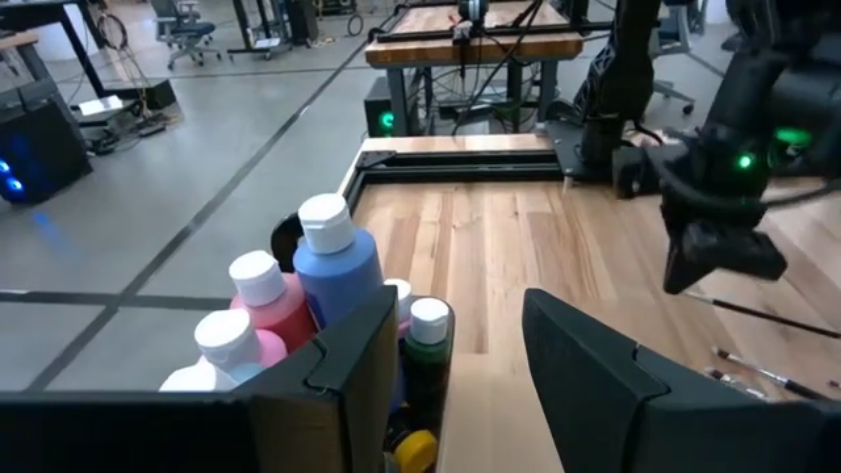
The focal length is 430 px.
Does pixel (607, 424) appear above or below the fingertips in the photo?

Below

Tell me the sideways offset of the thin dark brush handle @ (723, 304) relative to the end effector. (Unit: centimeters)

Right by 28.9 centimeters

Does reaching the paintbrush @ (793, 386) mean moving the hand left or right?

Right

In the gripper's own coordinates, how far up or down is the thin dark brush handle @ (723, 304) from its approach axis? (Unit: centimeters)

Down by 14.9 centimeters

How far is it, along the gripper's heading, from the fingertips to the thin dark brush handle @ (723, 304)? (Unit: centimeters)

27.9 centimeters

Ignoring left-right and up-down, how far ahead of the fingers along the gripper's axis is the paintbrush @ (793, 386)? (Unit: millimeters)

185 millimeters

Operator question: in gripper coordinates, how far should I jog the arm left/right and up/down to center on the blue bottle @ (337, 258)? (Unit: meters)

Left by 0.060 meters and down by 0.037 meters

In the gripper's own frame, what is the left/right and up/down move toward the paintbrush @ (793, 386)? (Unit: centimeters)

Right by 28.9 centimeters and down by 17.3 centimeters

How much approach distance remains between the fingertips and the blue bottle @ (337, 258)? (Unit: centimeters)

12.8 centimeters

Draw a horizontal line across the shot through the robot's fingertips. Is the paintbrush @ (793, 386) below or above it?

Below

